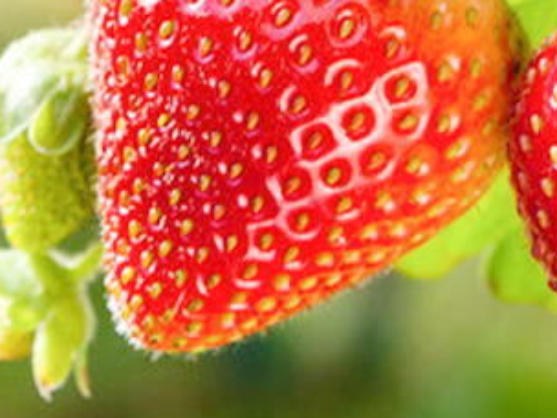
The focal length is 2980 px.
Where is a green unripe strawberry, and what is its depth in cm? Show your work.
Position in the image: (35, 136)
Endpoints: (26, 35), (44, 250)
Apparent span = √((44 − 26)² + (250 − 35)²) = 216 px
Actual span ≈ 1.8 cm
Depth = focal length × actual span ÷ apparent span = 2980 × 1.8 ÷ 216 = 24.8 cm
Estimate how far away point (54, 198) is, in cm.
24.6
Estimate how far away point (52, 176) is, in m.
0.245
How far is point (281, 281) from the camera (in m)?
0.221
